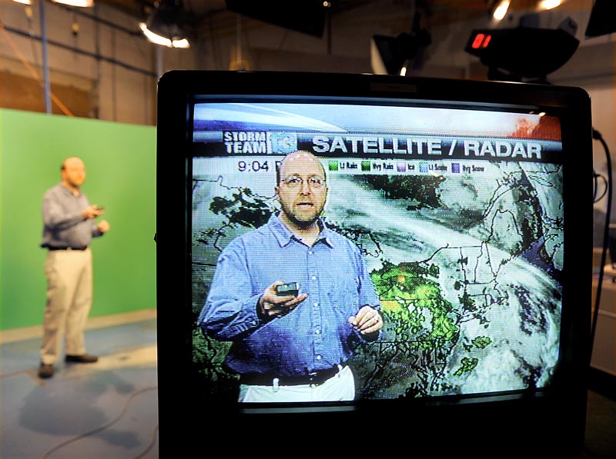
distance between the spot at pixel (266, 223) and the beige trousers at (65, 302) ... 354.9 cm
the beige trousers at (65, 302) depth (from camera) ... 408.0 cm
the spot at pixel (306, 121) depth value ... 114.8 cm
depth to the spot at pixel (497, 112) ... 122.0 cm
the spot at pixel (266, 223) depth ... 113.0 cm
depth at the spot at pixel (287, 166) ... 113.8 cm
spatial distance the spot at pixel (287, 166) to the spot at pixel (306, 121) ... 11.3 cm
